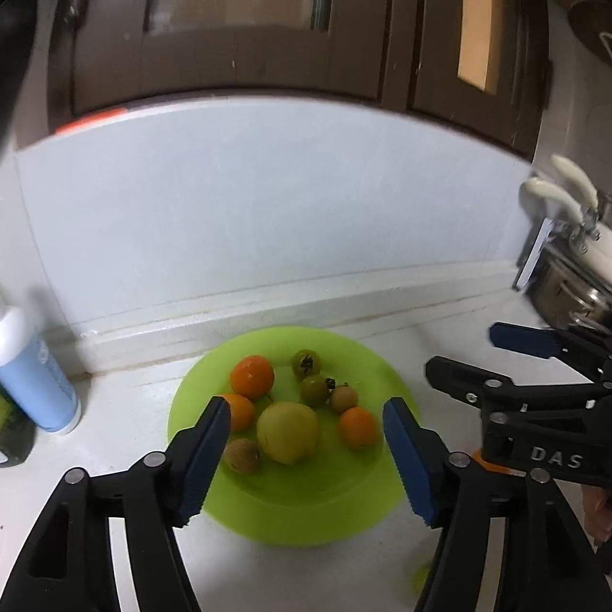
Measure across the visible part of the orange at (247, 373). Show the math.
Physical span ≈ 3.8 cm
Endpoints: (234, 367), (272, 386)
Span in pixels = √((272 - 234)² + (386 - 367)²) = 42 px
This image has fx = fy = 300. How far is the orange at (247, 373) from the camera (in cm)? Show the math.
Distance from the camera = focal length × physical span / span in pixels = 300 × 3.8 / 42 = 27.1 cm
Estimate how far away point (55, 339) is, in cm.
23.5
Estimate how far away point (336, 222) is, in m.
0.29
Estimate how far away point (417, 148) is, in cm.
25.9
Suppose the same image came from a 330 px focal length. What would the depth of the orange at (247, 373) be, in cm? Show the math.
Distance from the camera = focal length × physical span / span in pixels = 330 × 3.8 / 42 = 29.9 cm
